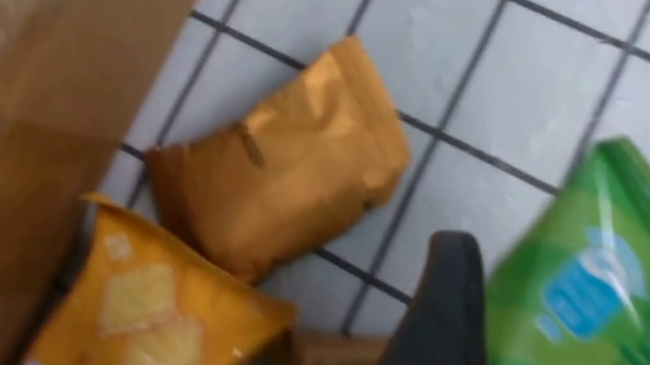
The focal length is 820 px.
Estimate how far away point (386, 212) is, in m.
0.240
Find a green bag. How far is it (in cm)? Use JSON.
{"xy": [611, 308], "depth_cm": 13.6}
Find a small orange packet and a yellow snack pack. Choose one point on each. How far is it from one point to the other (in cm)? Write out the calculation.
Small orange packet: at (261, 191), depth ≈ 22.6 cm
Yellow snack pack: at (155, 322), depth ≈ 22.3 cm
Offset across the image ≈ 4.4 cm
Depth offset = 22.6 - 22.3 = 0.3 cm
Total distance = √(offset across the image² + depth offset²) = √(4.4² + 0.3²) = 4.4 cm
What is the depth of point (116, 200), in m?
0.255
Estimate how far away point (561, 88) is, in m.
0.237
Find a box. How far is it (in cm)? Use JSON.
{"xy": [59, 98], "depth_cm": 20.7}
